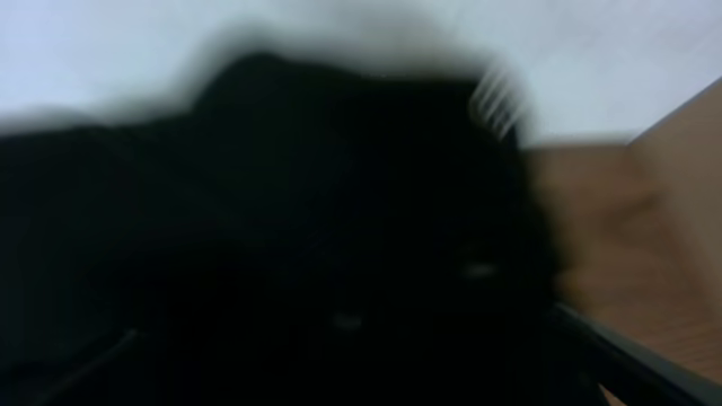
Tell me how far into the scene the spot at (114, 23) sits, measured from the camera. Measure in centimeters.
18.6 centimeters from the camera.
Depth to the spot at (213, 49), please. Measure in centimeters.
Approximately 20.8 centimeters.
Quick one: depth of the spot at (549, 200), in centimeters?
Close to 33.7 centimeters.
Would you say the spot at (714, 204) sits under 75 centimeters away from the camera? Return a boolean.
True
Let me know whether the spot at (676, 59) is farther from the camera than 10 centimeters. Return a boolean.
True
